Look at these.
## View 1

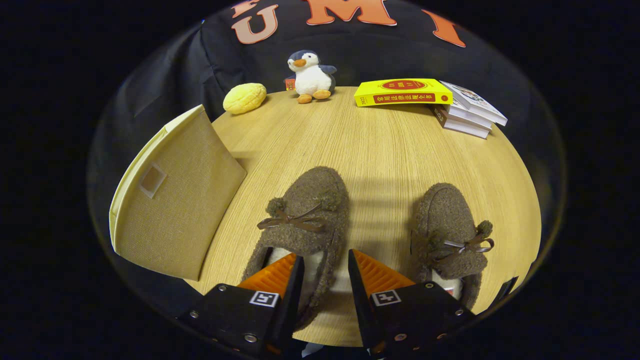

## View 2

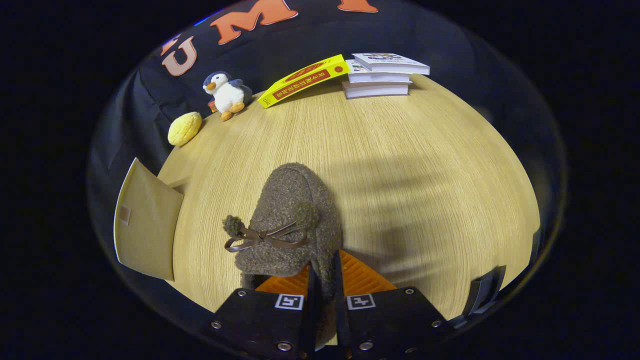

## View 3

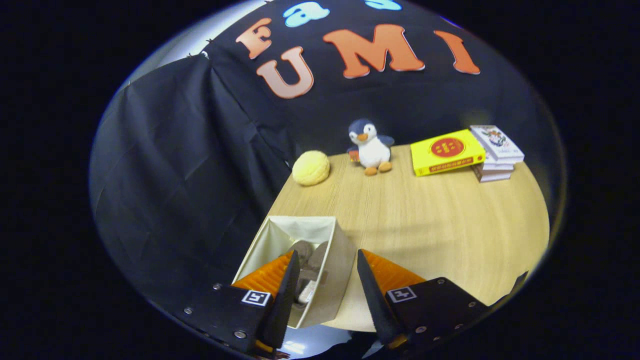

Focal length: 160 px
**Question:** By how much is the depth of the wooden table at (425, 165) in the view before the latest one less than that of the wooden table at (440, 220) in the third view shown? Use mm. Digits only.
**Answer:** 153

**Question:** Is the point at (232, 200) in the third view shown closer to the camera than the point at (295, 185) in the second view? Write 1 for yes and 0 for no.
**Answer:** 0

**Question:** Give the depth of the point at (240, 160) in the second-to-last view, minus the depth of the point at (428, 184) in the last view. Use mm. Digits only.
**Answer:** -158

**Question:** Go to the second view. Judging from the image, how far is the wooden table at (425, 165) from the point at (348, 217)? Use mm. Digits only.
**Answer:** 140

